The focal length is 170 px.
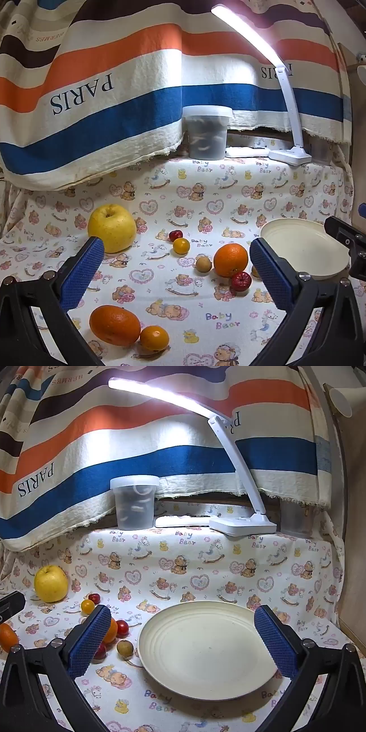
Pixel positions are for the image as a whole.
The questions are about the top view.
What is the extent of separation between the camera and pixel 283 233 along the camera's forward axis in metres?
0.311

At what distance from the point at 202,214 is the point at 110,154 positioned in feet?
0.682

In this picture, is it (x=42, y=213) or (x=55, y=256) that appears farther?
(x=42, y=213)

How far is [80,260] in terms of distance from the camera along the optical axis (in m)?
0.074

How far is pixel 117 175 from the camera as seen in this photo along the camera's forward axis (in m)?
0.313

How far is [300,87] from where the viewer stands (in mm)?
299

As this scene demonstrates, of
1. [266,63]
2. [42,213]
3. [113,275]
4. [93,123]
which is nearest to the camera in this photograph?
[113,275]

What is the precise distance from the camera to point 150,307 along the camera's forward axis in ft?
0.546

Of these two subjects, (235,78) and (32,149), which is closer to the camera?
(32,149)

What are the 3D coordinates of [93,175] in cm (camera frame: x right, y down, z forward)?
(-14.9, -1.3, 26.0)

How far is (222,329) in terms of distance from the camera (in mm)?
134

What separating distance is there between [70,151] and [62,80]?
0.439 ft

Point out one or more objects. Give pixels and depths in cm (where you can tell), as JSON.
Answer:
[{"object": "red fruit", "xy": [241, 280], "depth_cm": 19.0}, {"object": "brown fruit", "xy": [203, 263], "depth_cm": 22.8}, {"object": "large orange", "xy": [114, 324], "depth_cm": 10.3}, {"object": "small orange", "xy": [154, 338]}, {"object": "yellow apple", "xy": [111, 231], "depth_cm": 24.1}, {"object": "bear-print cloth", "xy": [176, 295], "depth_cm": 18.8}]

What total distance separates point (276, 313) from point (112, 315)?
0.184 meters

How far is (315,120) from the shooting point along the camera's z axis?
12.24 inches

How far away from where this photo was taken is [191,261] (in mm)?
256

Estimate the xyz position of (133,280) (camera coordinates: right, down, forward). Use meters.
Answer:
(-0.069, 0.138, 0.209)

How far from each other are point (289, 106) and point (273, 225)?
27.9cm
